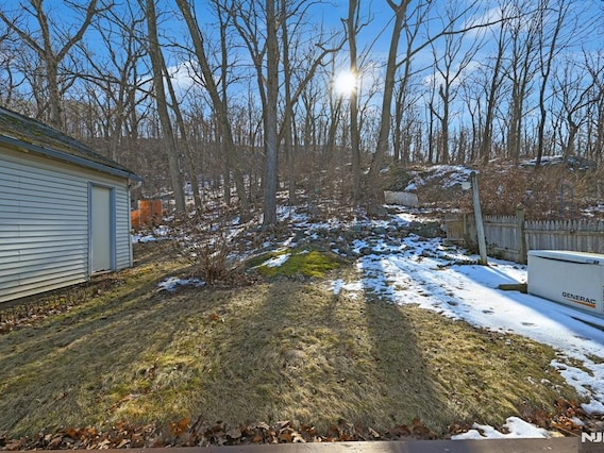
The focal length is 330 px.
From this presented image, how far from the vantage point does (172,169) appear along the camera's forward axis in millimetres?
15608

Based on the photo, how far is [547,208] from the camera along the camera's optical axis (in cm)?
854

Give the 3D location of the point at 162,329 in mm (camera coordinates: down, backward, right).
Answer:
(1283, -4151, -1748)

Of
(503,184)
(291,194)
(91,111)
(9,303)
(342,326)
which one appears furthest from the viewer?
(91,111)

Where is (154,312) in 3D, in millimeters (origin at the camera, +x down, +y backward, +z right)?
(1274, -4944, -2193)

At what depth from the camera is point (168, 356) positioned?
3.36 meters

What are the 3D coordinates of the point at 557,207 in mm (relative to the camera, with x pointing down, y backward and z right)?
(-488, -8559, 6680)

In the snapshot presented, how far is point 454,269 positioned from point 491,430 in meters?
5.20

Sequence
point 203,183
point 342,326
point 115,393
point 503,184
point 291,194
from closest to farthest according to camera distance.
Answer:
1. point 115,393
2. point 342,326
3. point 503,184
4. point 291,194
5. point 203,183

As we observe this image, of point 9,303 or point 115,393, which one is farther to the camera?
point 9,303

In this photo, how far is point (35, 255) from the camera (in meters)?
6.02

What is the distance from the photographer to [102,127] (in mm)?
25102

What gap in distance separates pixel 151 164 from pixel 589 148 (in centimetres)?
3621

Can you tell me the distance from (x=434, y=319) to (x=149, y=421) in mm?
3430

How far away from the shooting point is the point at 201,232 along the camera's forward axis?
652 centimetres

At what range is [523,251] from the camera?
7.42 meters

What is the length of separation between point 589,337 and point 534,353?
827mm

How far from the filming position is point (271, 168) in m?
11.4

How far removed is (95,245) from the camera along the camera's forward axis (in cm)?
770

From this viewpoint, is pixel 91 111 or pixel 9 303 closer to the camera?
pixel 9 303

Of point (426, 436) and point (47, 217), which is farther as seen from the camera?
point (47, 217)

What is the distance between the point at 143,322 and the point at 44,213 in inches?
138

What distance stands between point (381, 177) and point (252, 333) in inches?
603
